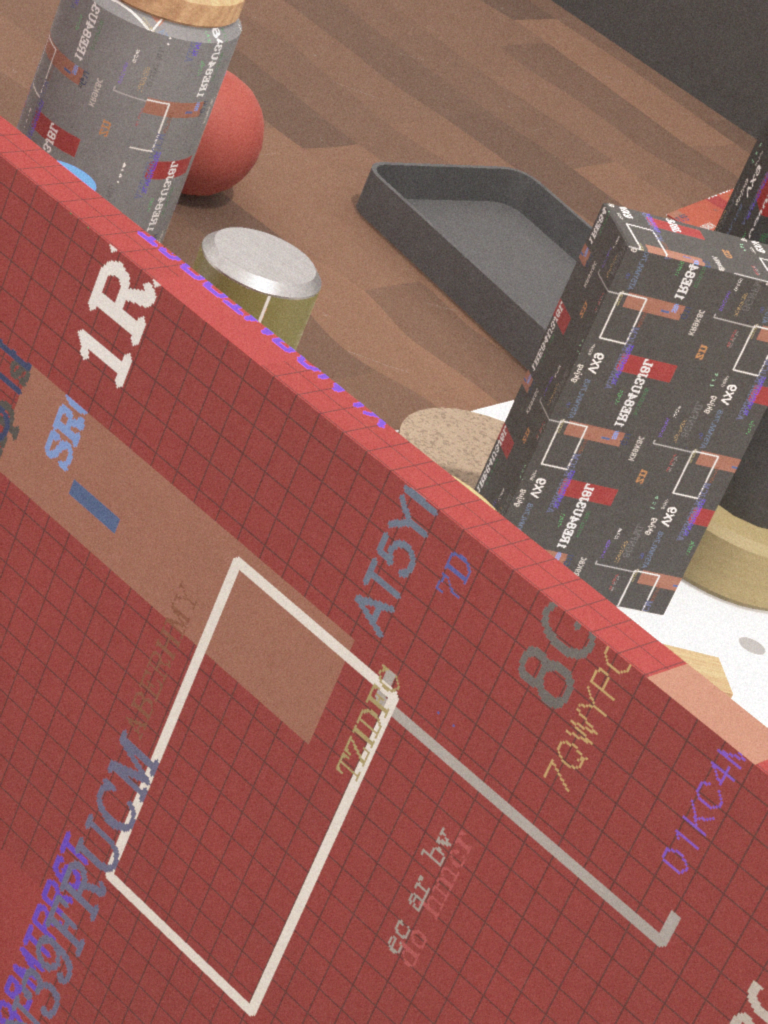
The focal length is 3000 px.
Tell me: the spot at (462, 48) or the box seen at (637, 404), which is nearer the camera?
the box seen at (637, 404)

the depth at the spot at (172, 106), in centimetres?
approximately 145 centimetres

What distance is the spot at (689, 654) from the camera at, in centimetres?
approximately 132 centimetres

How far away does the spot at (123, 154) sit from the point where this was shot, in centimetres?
approximately 146 centimetres

